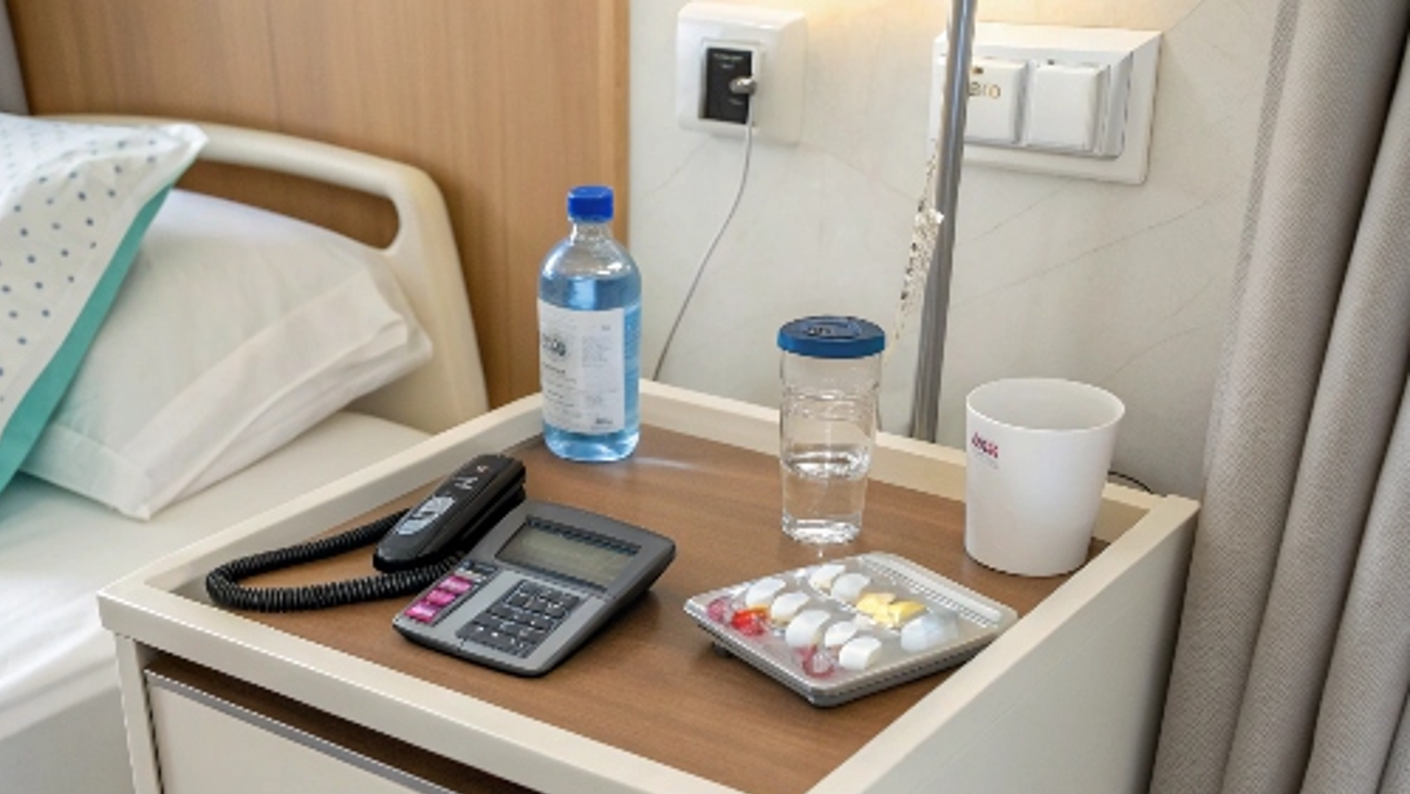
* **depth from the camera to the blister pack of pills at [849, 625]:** 1.5 m.
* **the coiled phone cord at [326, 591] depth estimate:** 1.6 m.
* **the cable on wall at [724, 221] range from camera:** 2.0 m.
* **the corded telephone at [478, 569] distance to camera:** 1.6 m.
